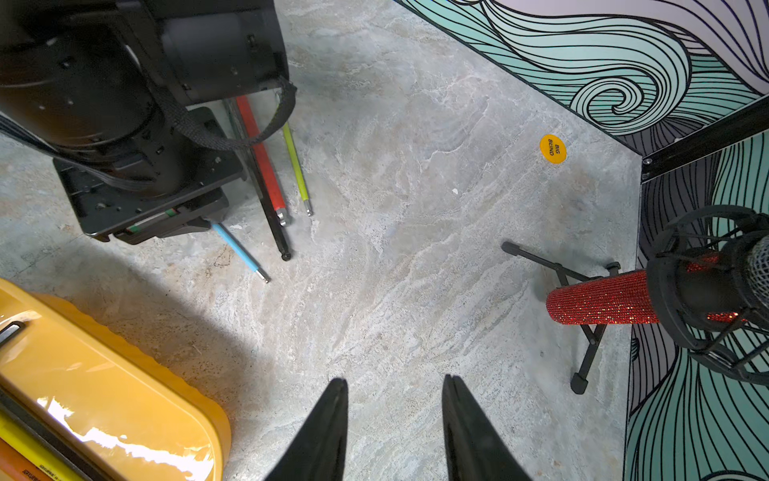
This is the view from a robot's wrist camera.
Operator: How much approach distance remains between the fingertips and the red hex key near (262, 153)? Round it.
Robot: 26 centimetres
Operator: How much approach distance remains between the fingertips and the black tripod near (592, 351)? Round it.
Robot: 19 centimetres
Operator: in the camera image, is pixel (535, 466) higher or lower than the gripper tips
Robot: lower
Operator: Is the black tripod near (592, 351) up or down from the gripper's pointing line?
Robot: down
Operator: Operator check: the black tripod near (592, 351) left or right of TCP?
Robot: right
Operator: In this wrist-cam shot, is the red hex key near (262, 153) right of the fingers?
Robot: nope
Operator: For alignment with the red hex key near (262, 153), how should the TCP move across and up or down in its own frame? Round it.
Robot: 15 centimetres left and 3 centimetres up
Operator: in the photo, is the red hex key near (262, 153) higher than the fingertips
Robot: yep
